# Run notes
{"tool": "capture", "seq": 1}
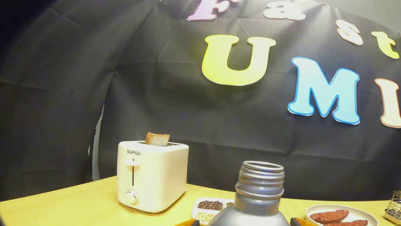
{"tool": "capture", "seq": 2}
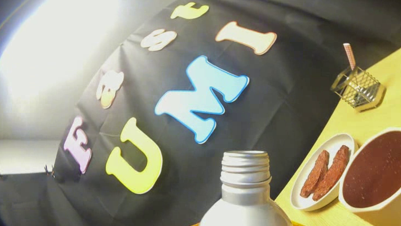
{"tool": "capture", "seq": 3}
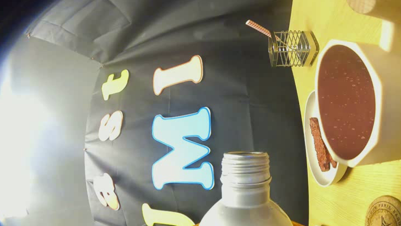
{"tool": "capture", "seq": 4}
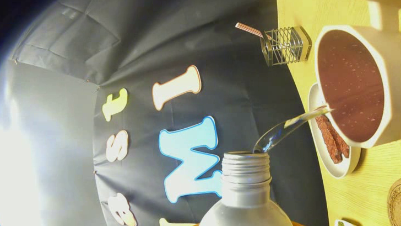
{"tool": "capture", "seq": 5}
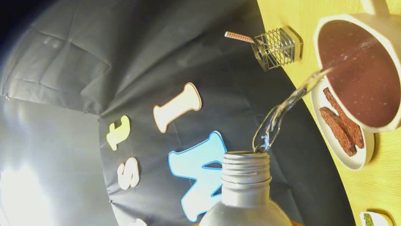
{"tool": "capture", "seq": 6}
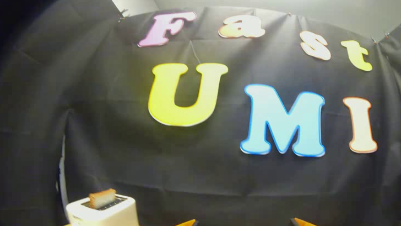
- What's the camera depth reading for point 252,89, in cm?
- 65.9 cm.
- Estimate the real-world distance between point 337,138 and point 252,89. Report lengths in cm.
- 40.1 cm.
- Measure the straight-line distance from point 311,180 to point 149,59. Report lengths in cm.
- 88.6 cm.
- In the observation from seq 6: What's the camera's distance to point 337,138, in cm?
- 54.0 cm.
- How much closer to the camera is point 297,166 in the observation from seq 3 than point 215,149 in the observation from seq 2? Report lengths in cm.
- 13.6 cm.
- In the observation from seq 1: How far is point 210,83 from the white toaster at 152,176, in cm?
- 48.6 cm.
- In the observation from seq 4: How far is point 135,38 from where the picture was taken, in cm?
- 91.2 cm.
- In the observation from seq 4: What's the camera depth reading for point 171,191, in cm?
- 67.8 cm.
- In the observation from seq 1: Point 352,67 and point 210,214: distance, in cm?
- 87.3 cm.
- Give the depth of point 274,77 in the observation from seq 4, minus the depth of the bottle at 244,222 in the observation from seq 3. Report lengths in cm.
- 54.1 cm.
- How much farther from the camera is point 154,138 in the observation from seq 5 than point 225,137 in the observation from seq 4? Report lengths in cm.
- 23.6 cm.
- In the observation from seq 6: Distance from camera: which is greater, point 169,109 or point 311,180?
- Point 169,109.
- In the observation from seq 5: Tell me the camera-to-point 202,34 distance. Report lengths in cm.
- 80.9 cm.
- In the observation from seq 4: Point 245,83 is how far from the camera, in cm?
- 66.4 cm.
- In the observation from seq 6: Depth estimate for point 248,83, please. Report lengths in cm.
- 67.7 cm.
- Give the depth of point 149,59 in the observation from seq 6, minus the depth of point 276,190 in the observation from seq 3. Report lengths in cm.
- 30.8 cm.
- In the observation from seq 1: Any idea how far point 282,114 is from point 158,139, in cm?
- 43.8 cm.
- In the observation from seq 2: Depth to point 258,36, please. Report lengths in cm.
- 72.4 cm.
